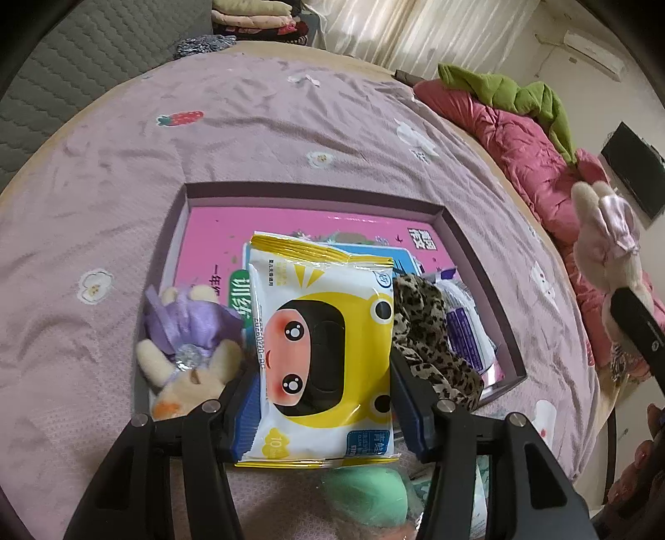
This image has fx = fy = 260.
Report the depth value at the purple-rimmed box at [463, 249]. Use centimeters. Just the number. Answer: 26.3
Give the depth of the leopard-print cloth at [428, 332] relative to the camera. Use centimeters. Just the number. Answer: 17.4
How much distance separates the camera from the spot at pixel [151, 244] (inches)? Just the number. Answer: 7.2
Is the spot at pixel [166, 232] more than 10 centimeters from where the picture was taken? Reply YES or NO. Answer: YES.
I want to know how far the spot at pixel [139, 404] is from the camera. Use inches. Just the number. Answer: 4.0
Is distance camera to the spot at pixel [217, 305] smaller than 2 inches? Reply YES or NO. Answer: NO.
